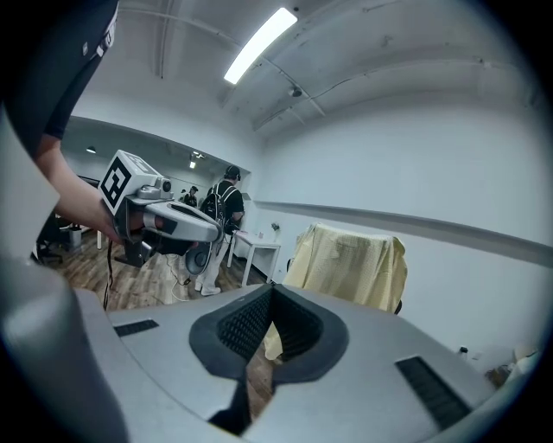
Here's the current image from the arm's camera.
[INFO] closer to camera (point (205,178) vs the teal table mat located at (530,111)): no teal table mat in this image
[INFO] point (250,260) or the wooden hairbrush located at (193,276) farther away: not visible
